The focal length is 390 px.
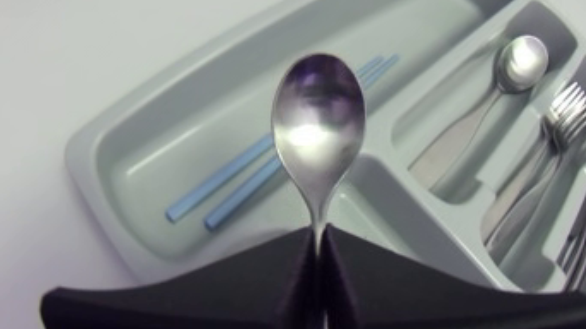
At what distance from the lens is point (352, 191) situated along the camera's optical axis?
20.1 cm

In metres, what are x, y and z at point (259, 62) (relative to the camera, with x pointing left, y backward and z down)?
(0.020, -0.222, -0.059)

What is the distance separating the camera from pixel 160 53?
0.777ft

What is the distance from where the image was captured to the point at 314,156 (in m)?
0.104

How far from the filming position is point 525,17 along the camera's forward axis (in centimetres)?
26.9

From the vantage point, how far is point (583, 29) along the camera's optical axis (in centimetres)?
37.0

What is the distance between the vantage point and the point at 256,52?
0.697ft

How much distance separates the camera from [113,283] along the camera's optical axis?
0.177 m

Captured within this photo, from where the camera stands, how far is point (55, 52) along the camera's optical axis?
222 mm

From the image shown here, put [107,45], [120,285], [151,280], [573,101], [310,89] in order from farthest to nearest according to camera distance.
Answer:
[573,101] → [107,45] → [120,285] → [151,280] → [310,89]

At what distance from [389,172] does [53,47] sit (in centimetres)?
23.1

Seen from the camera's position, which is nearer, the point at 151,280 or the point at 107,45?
the point at 151,280

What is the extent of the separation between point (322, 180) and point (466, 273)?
113mm

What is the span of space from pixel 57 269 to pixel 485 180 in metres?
0.244

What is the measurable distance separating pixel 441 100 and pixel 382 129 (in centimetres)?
9.9

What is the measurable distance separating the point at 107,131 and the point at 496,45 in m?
0.293

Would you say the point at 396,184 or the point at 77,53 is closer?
the point at 396,184

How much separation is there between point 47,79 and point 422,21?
0.287m

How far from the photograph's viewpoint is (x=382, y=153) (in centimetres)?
18.0

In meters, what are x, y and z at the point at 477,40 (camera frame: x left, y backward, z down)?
(-0.117, -0.219, -0.078)

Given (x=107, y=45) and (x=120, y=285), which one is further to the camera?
(x=107, y=45)

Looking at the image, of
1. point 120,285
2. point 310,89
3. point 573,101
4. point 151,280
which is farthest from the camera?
point 573,101

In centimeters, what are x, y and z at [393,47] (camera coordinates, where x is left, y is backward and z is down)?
(-7.4, -27.4, -8.7)
